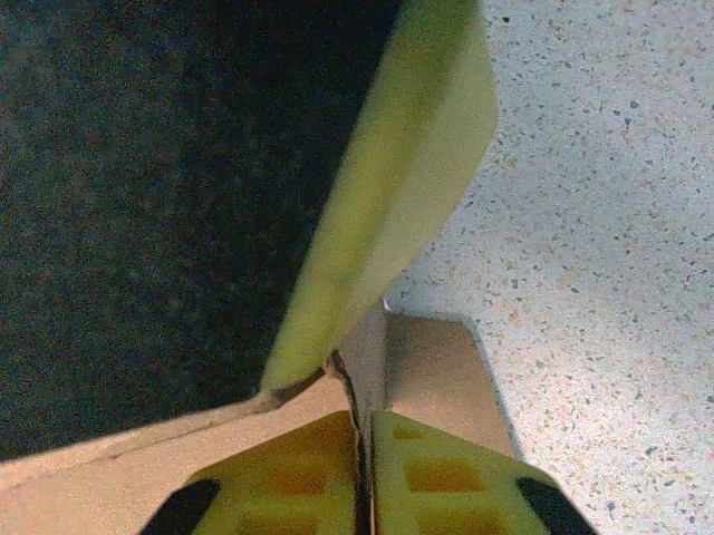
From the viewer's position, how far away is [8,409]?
0.032 metres

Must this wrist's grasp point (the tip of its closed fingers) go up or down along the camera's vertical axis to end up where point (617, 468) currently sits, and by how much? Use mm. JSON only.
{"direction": "down", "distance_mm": 57}

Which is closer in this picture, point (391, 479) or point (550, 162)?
point (391, 479)

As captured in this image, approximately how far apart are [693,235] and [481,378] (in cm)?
12.1

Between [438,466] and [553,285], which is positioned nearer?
[438,466]

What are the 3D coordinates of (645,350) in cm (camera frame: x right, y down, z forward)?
(13.5, 3.7, 20.4)

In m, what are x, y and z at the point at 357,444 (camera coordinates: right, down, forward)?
(0.000, 0.029, 0.074)

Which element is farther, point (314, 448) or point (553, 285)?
point (553, 285)

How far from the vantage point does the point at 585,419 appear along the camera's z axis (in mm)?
205

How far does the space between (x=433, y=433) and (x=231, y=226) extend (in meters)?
0.060

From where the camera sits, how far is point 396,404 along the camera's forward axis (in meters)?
0.212

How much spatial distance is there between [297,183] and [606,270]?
0.701 feet

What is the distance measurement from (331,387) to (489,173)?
13.4 cm

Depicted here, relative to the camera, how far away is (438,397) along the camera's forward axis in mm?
210

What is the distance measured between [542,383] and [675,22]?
0.189 m

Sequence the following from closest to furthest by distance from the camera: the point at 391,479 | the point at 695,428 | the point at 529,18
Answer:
1. the point at 391,479
2. the point at 695,428
3. the point at 529,18

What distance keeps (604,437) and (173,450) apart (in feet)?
0.713

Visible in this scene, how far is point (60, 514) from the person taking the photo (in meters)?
0.234

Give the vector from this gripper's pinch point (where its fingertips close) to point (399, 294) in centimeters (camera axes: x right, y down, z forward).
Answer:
(1.9, -2.3, 12.5)

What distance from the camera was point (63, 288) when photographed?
0.031 meters

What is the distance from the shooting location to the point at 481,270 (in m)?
0.214

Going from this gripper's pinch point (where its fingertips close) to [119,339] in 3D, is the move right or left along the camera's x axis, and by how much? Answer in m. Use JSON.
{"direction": "left", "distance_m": 0.020}

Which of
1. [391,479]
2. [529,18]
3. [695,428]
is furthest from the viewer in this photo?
[529,18]

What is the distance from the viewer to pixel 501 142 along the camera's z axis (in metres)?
0.217

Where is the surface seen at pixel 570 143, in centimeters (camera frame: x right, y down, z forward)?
(10.5, -6.4, 21.4)

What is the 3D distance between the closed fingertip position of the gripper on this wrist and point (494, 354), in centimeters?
13.4

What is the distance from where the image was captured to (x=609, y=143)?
0.212 meters
